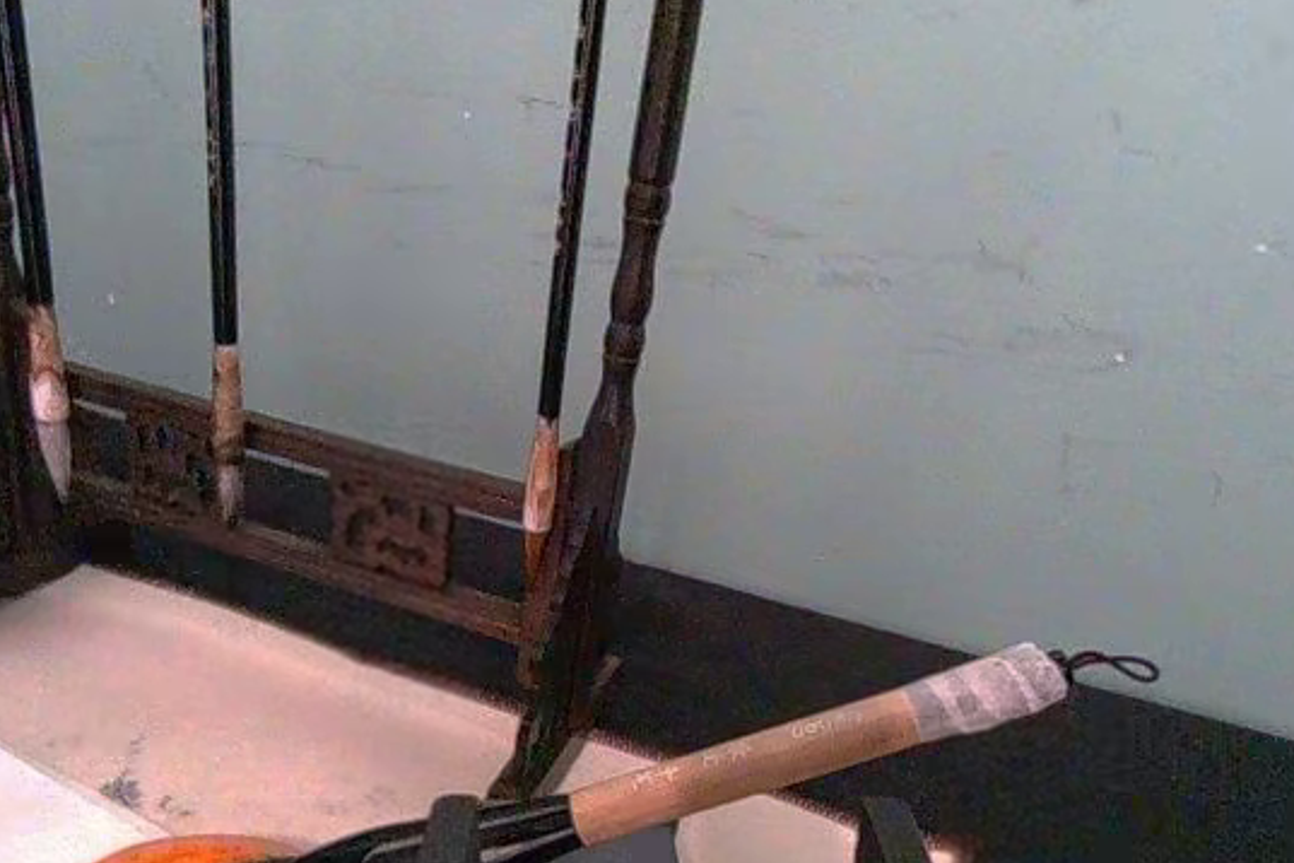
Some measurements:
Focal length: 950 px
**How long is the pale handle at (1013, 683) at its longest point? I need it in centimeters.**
11.3 centimeters

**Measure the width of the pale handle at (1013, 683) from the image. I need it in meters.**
0.013 meters

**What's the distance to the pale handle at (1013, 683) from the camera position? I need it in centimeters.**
20.5 centimeters

